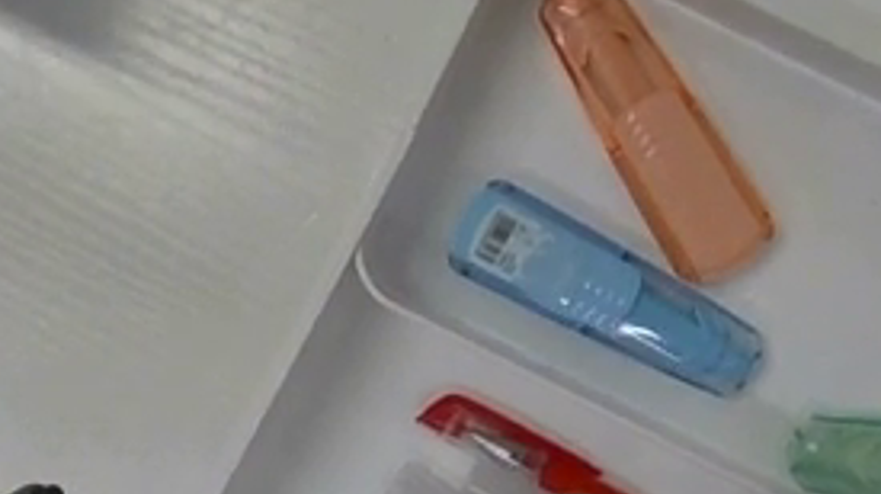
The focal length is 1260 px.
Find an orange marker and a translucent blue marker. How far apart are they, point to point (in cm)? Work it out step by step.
Orange marker: pixel (693, 190), depth ≈ 31.7 cm
Translucent blue marker: pixel (523, 251), depth ≈ 32.2 cm
Offset across the image ≈ 4.5 cm
Depth offset = 32.2 − 31.7 = 0.5 cm
Total distance = √(offset across the image² + depth offset²) = √(4.5² + 0.5²) = 4.5 cm
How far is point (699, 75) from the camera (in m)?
0.325
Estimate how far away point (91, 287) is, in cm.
35.5
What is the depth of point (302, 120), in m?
0.343
